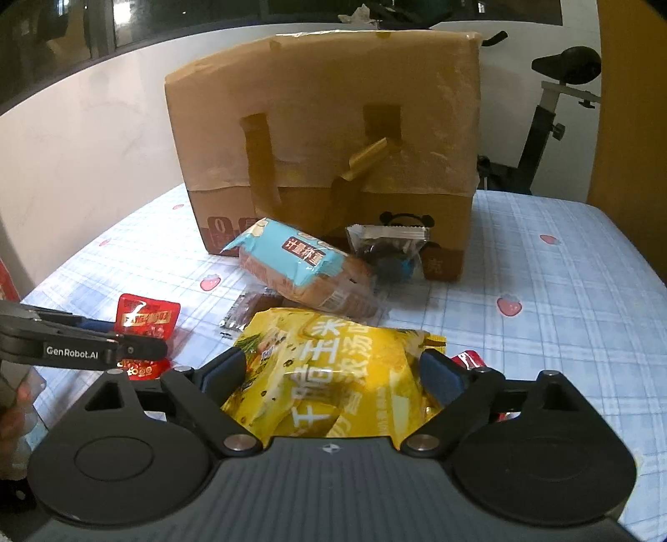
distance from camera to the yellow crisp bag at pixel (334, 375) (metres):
0.116
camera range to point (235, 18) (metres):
0.959
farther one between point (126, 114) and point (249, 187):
point (126, 114)
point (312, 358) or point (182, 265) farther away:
point (182, 265)
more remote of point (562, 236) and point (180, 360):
point (562, 236)
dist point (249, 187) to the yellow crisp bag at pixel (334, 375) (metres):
0.226
